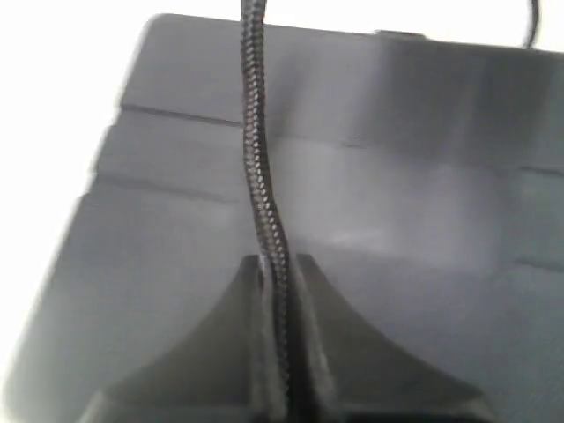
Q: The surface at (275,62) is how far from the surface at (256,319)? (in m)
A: Looks like 0.149 m.
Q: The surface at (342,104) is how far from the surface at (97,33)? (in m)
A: Looks like 0.219 m.
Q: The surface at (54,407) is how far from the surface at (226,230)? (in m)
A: Looks like 0.092 m.
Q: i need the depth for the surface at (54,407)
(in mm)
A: Somewhere near 166 mm.
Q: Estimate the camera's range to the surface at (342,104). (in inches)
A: It's roughly 7.5 in from the lens.
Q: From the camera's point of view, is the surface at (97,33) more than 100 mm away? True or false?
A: true
